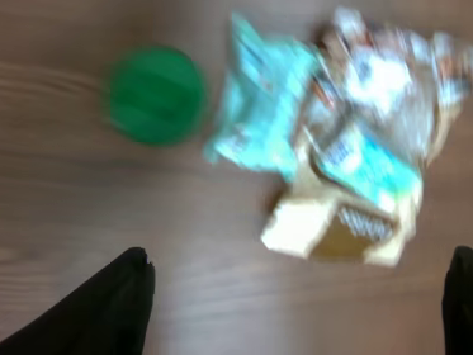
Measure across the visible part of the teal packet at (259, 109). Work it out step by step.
Physical size ≈ 11.3 cm
Edges: (246, 168), (277, 37)
Size in pixels = √((277 - 246)² + (168 - 37)²) = 135 px
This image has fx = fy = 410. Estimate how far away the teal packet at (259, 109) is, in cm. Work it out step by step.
Depth = focal length · physical size / size in pixels = 410 · 11.3 / 135 = 34.3 cm
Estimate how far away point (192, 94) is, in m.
0.271
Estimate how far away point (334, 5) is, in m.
0.358
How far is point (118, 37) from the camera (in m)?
0.334
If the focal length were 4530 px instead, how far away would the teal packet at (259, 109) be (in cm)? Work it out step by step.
Depth = focal length · physical size / size in pixels = 4530 · 11.3 / 135 = 379.2 cm
